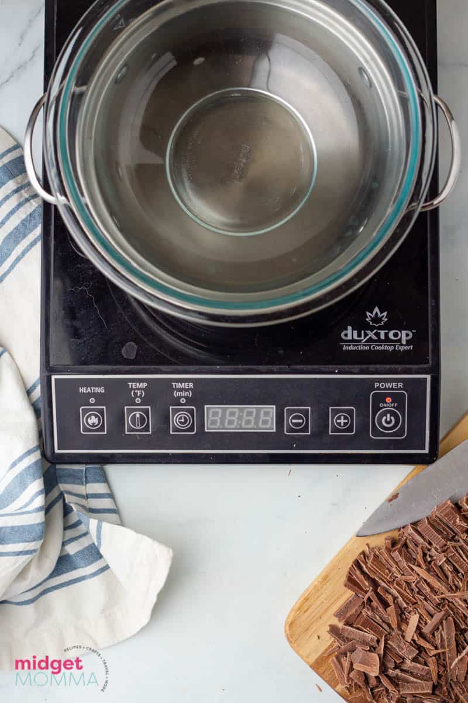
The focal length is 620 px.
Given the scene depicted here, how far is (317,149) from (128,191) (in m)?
0.18

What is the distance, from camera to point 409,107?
53 centimetres

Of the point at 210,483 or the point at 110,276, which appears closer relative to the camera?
the point at 110,276

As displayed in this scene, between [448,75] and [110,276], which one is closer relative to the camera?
[110,276]

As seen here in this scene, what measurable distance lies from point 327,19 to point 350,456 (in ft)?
1.32

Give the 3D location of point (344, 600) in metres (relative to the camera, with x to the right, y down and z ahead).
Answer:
(0.12, 0.26, 0.65)

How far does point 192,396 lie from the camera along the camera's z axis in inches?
23.3

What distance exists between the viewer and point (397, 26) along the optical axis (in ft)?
1.73

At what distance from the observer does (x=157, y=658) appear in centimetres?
69

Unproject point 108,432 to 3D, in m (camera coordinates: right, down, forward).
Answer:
(-0.12, 0.08, 0.60)

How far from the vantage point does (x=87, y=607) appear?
0.67 m

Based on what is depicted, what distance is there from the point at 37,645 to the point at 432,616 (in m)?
0.42

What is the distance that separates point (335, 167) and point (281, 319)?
0.52 feet

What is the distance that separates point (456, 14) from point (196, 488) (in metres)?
0.58

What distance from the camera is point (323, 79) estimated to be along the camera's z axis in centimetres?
56

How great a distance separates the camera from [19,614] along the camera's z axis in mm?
671

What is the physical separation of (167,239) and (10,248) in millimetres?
202

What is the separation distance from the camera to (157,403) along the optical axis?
59 cm

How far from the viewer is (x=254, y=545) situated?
0.69 metres

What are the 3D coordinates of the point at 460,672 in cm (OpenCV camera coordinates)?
(22, 31, 60)
